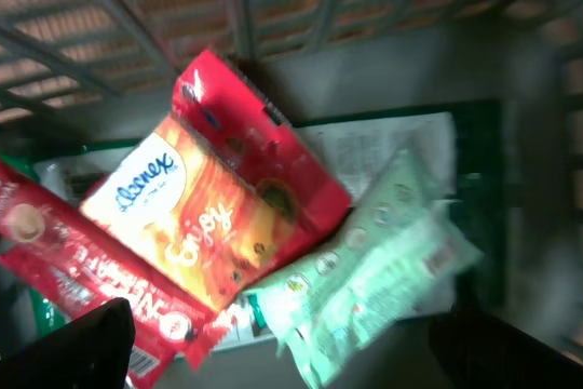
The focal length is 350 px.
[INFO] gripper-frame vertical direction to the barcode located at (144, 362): Down
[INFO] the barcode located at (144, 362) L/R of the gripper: Left
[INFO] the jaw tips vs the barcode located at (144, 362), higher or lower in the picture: Higher
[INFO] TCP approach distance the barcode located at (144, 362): 0.059m
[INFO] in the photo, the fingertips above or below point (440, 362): Above
